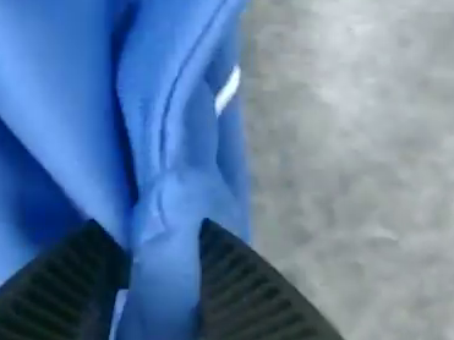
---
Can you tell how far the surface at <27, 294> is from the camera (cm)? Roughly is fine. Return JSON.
{"estimate_cm": 10}
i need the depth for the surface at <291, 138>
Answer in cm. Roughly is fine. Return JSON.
{"estimate_cm": 17}
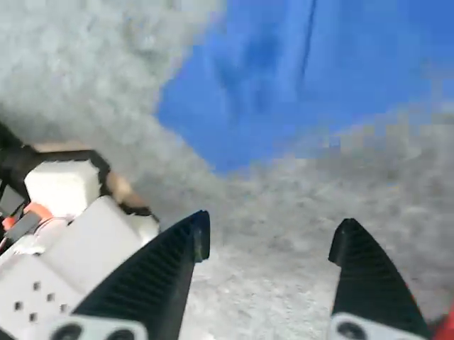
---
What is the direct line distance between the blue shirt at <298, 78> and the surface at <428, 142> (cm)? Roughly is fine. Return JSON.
{"estimate_cm": 6}
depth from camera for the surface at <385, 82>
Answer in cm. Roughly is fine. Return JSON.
{"estimate_cm": 12}
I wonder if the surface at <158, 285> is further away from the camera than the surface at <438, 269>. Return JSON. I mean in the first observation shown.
{"estimate": false}
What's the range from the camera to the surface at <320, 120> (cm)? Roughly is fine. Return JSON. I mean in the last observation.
{"estimate_cm": 14}
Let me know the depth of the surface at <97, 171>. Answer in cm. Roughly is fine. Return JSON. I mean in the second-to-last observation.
{"estimate_cm": 12}
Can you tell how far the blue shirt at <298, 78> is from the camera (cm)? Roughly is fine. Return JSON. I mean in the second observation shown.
{"estimate_cm": 13}
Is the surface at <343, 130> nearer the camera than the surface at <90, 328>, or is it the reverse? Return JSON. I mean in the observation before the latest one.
{"estimate": "surface at <90, 328>"}
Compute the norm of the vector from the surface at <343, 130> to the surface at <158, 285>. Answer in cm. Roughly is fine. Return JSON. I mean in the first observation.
{"estimate_cm": 8}
